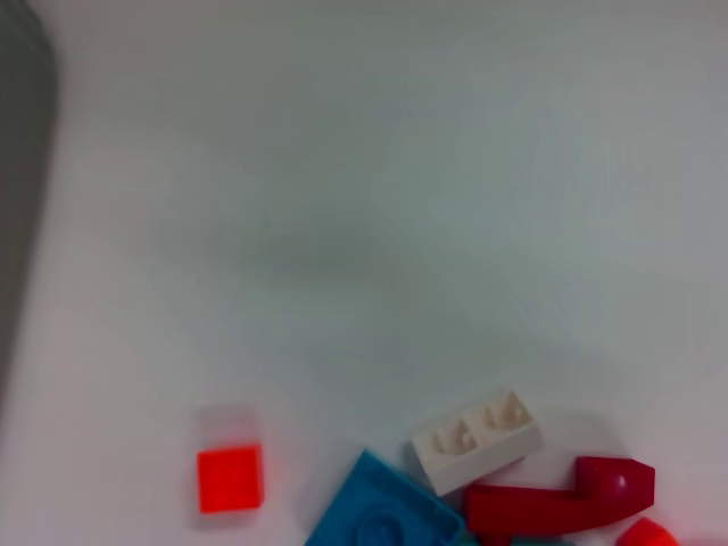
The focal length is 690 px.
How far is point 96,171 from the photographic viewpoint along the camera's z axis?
204mm

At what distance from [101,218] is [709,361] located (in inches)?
6.88

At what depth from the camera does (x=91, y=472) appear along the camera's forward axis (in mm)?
193

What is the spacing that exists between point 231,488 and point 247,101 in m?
0.109

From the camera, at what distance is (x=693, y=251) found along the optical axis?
195 mm

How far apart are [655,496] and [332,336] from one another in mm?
97

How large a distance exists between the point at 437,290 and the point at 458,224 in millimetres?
20

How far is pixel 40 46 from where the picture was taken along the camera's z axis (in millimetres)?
193

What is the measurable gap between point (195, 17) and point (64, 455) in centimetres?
13.2

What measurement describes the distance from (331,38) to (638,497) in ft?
0.497

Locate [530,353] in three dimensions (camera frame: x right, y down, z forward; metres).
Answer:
(0.048, 0.021, 0.193)

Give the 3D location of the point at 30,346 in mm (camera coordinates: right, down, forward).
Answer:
(-92, 20, 197)

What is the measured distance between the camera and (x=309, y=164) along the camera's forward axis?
0.661 ft

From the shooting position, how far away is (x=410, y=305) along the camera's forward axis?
196 mm

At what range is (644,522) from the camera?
185 millimetres

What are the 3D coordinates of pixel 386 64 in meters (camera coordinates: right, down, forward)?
(0.009, -0.063, 0.204)

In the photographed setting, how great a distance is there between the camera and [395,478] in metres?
0.180

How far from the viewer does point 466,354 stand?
194mm
